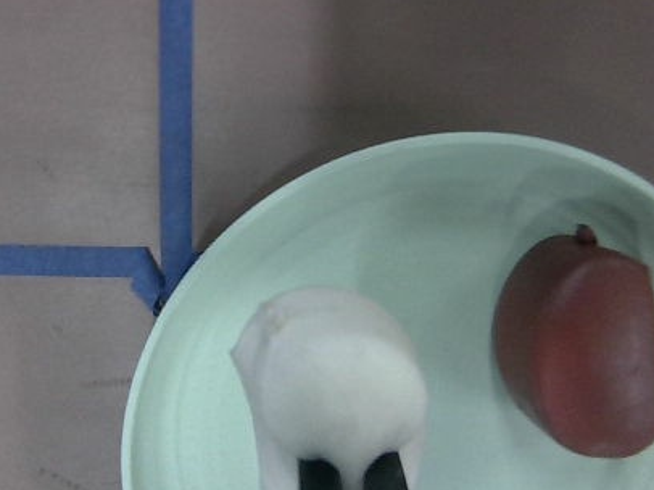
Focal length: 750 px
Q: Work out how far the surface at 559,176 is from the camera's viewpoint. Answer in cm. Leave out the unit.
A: 22.0
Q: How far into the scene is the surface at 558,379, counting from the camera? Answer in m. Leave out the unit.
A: 0.209
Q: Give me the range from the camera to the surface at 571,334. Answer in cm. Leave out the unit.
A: 20.7
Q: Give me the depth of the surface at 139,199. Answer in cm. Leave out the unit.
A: 22.7
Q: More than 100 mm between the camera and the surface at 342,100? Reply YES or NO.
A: YES
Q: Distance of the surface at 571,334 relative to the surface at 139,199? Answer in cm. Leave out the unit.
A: 13.1
